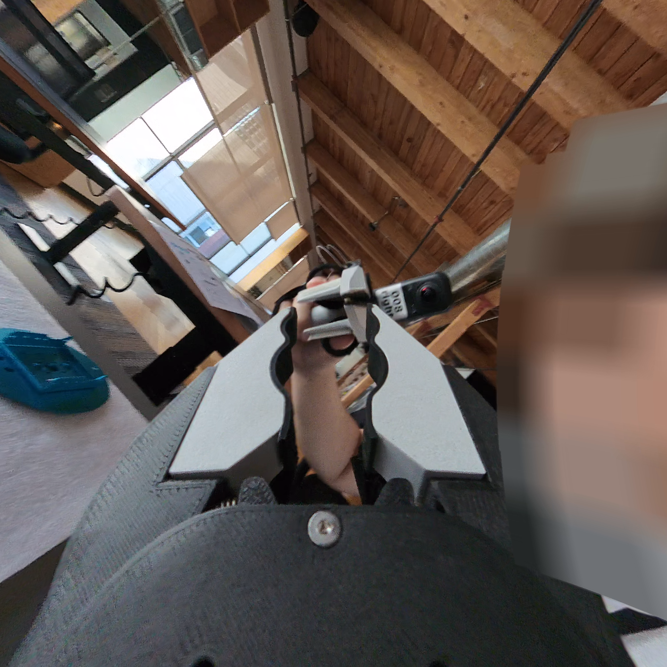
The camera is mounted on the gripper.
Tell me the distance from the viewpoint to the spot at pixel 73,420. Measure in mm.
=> 184
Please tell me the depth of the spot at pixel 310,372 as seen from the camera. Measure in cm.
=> 33.7
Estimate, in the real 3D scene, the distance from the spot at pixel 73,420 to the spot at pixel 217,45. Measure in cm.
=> 397.1
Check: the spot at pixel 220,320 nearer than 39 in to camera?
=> yes
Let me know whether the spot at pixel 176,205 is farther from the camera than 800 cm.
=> no
